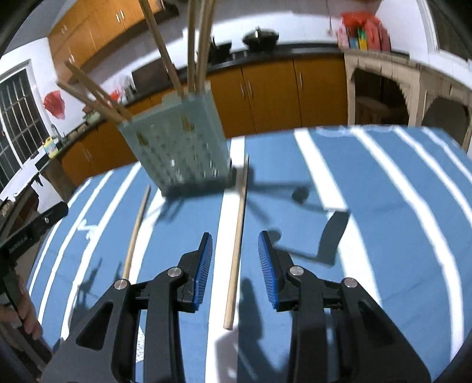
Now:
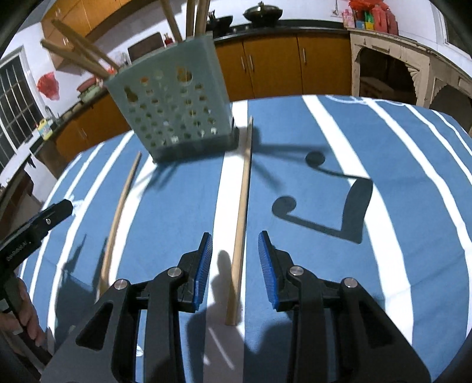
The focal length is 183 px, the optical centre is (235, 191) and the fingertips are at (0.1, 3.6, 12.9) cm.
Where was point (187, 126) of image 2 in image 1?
[192, 168]
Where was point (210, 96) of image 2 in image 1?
[210, 143]
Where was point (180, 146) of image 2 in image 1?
[185, 185]
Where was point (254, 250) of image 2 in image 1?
[249, 266]
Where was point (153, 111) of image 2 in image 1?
[162, 155]
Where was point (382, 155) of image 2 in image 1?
[363, 185]
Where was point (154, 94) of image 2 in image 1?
[163, 140]
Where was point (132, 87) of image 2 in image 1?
[143, 133]
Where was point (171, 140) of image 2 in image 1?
[178, 178]
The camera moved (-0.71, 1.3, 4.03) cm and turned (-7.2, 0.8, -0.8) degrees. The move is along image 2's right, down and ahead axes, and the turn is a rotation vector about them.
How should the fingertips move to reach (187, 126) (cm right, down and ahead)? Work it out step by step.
Match in image 1: (192, 168)
Lens distortion: too large to triangulate
Depth by eye ≈ 20.1 cm
Right of the camera ≈ -5.7 cm
Down from the camera ≈ -7.7 cm
Offset = (right, down, depth) - fingertips = (-5.7, -7.7, 20.1) - (0.1, 3.6, 12.9) = (-5.8, -11.3, 7.2) cm
Would closing now pinch that exact spot? no
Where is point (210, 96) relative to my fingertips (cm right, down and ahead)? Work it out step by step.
Match in image 1: (210, 143)
Lens distortion: too large to triangulate
Depth by eye ≈ 17.0 cm
Right of the camera ≈ -2.6 cm
Down from the camera ≈ -9.9 cm
Offset = (right, down, depth) - fingertips = (-2.6, -9.9, 17.0) - (0.1, 3.6, 12.9) = (-2.7, -13.5, 4.1) cm
Would closing now pinch that exact spot? no
